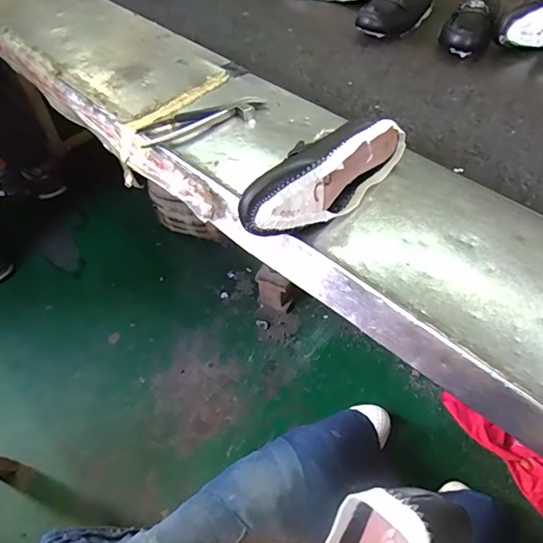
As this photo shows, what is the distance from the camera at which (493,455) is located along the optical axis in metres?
1.03

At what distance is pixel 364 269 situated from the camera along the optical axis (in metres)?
0.49

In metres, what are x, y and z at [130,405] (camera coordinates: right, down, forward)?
(-0.346, 0.328, 1.135)

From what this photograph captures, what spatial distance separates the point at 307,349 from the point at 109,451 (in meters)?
0.54

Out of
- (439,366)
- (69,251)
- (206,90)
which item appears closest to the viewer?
(439,366)

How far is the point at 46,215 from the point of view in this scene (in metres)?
1.47

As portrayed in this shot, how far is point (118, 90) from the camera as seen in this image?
75.0 centimetres

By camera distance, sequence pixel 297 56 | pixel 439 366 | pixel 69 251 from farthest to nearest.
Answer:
pixel 69 251 → pixel 297 56 → pixel 439 366

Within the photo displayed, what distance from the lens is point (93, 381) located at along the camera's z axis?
1.18 meters

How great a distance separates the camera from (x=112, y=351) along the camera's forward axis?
4.066 feet

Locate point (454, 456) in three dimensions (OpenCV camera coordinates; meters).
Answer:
(0.405, 0.408, 1.016)

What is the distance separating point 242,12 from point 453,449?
42.20 inches

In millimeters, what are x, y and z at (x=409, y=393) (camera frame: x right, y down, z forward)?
(336, 297, 1122)

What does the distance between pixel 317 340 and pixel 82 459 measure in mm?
634

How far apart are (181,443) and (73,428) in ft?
0.86

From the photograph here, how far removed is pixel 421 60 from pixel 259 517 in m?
0.81

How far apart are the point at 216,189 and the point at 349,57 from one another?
45.9 cm

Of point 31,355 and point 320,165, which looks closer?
point 320,165

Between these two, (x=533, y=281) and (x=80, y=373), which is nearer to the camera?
(x=533, y=281)

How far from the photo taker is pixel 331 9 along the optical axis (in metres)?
1.03

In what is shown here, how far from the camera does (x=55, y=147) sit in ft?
5.25

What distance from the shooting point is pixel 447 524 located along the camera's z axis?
11.84 inches

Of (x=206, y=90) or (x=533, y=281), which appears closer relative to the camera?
(x=533, y=281)
